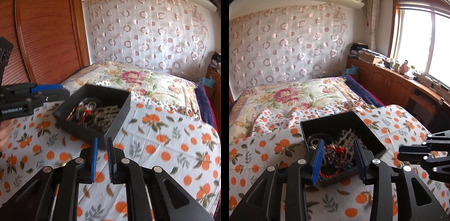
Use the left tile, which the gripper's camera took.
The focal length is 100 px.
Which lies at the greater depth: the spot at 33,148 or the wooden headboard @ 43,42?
the wooden headboard @ 43,42
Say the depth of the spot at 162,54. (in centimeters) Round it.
153 cm
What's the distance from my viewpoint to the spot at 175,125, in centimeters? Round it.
22 cm
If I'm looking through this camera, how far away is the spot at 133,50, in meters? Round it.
1.71 m
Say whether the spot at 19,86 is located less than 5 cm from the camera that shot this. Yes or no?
no
